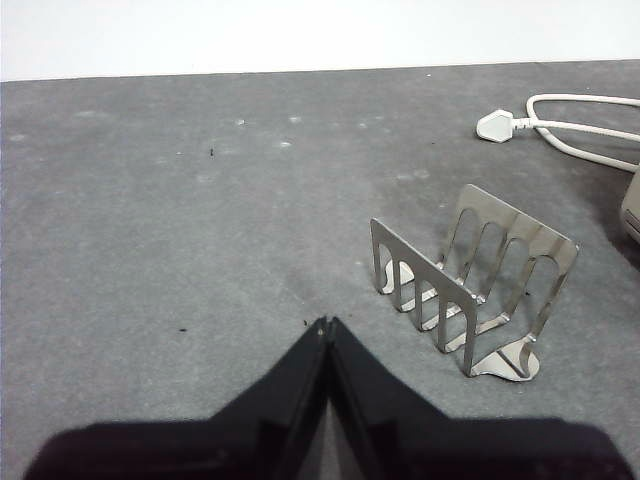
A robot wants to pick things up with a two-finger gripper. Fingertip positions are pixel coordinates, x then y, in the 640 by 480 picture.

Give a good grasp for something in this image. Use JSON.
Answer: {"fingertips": [[484, 257], [514, 244]]}

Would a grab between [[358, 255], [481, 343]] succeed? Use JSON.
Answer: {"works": true}

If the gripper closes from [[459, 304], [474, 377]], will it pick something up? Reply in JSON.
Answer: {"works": false, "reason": "slips"}

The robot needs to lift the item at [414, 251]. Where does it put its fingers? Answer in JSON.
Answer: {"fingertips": [[358, 255], [483, 342]]}

